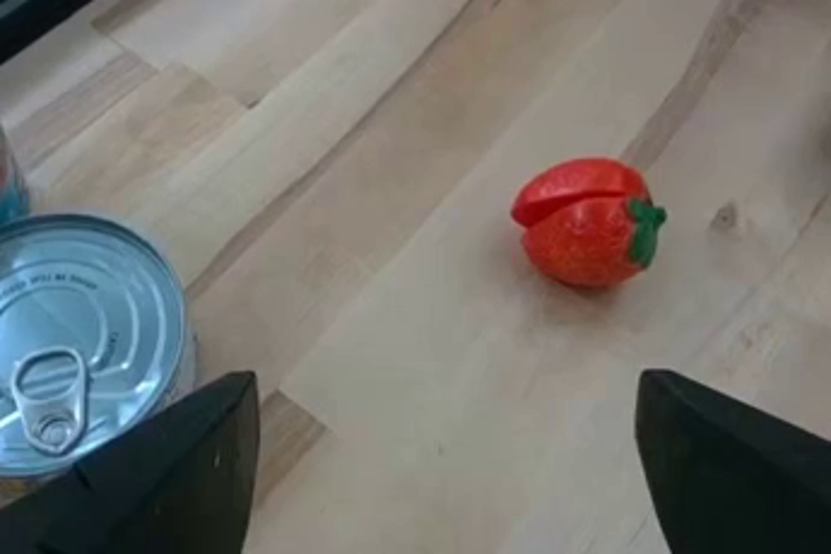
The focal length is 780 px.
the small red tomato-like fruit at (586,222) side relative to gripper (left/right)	right
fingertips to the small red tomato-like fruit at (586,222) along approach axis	6 inches
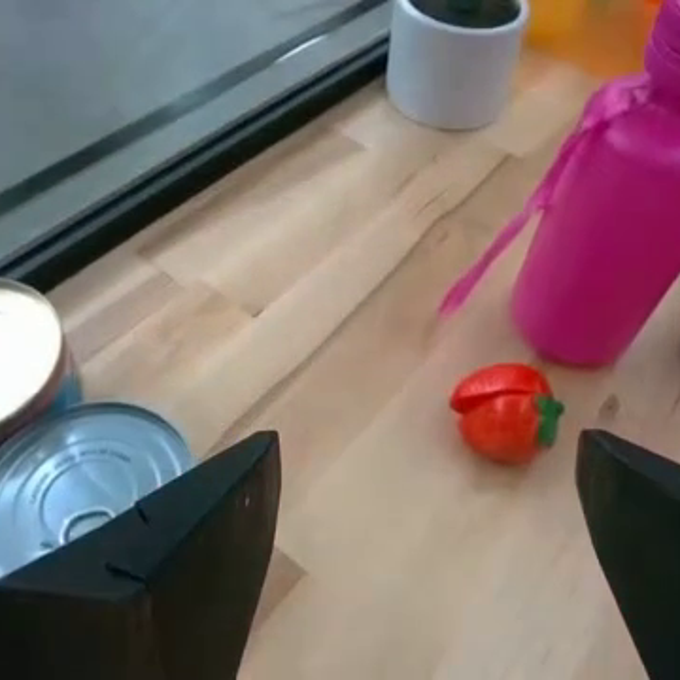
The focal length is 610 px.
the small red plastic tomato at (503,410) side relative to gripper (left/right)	right
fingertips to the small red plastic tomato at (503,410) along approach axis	6 inches
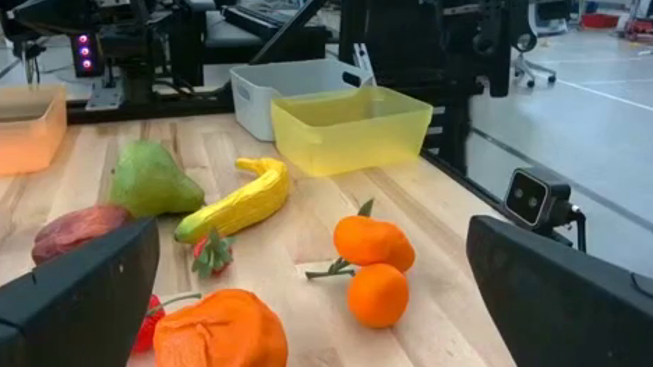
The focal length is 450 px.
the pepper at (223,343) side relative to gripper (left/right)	left
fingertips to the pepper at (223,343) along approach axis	3 inches
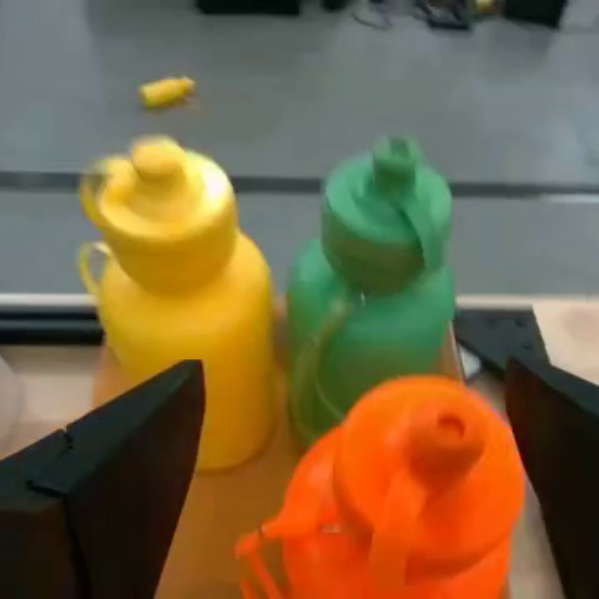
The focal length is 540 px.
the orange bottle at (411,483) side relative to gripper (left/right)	right
